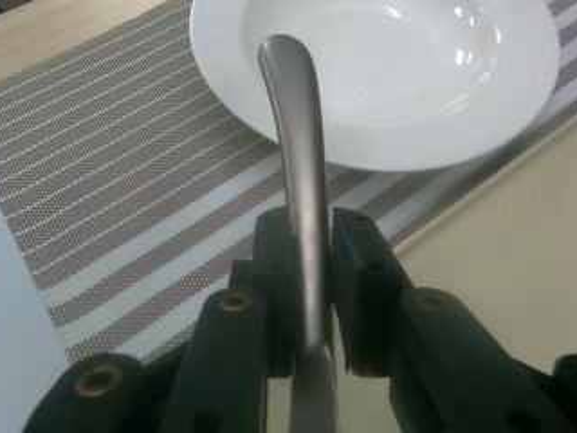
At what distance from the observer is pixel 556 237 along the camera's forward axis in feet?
0.69

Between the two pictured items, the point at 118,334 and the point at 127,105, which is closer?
the point at 118,334

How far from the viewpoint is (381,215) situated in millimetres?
213

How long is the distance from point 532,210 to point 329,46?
15.5 centimetres

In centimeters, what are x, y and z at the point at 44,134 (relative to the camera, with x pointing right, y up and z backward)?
(-14.7, 4.9, -22.8)

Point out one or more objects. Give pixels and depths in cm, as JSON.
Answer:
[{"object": "metal utensil handle", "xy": [300, 163], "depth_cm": 9.6}]

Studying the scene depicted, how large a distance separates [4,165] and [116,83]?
82 millimetres

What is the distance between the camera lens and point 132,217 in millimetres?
207

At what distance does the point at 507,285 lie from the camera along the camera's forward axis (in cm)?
19.7

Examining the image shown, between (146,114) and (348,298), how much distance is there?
7.96 inches

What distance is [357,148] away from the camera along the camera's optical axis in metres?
0.19

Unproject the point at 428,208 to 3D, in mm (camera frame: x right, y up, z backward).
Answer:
(76, 4, -216)

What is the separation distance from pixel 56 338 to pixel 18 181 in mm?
95

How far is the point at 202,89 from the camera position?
0.808 feet

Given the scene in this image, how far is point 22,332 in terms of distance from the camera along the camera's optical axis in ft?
0.59

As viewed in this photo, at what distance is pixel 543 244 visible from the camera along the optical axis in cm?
20.7

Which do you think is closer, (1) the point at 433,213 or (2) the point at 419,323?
(2) the point at 419,323

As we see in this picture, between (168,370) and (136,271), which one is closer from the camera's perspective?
(168,370)
